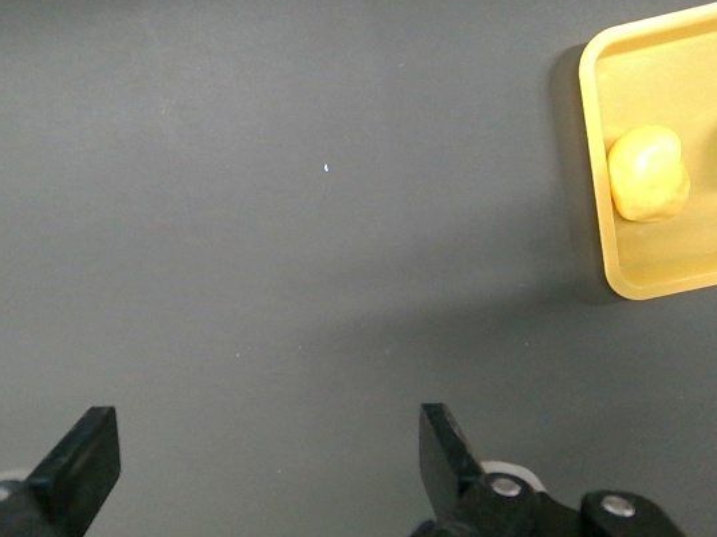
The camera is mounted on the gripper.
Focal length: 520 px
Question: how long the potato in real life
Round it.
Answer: I make the potato about 9 centimetres.

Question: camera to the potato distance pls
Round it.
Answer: Roughly 46 centimetres from the viewpoint.

